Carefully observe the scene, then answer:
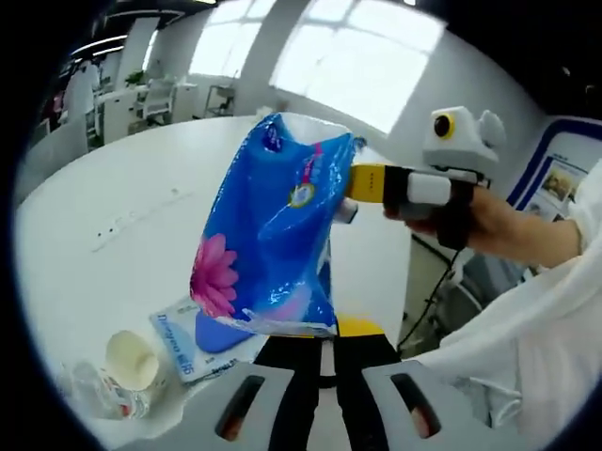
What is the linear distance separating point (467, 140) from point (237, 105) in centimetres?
139.9

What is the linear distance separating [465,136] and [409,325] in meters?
1.479

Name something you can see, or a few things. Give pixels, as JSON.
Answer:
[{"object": "round white bench", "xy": [113, 207]}, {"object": "white paper cup", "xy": [133, 360]}, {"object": "white sleeve", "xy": [536, 319]}, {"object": "crumpled clear plastic wrapper", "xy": [100, 391]}]

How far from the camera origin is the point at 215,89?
2.062 m

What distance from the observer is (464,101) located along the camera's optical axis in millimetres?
1325

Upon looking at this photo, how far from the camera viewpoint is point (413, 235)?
226.9 cm

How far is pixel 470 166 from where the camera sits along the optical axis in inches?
5.04

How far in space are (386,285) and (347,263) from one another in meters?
0.109

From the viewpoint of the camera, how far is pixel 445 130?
139 millimetres

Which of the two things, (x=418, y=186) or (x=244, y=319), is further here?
(x=418, y=186)

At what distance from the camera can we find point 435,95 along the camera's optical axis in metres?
1.456

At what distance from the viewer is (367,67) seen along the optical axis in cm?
164.5

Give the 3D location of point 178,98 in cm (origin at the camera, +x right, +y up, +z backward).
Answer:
(-206.5, 195.2, -185.8)

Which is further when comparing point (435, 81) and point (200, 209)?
point (435, 81)

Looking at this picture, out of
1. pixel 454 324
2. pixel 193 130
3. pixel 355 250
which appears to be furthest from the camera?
pixel 454 324

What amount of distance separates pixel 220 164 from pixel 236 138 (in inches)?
11.36

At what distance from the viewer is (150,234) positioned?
0.946 ft

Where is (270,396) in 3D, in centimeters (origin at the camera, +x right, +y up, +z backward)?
(-1.5, -5.1, -4.5)
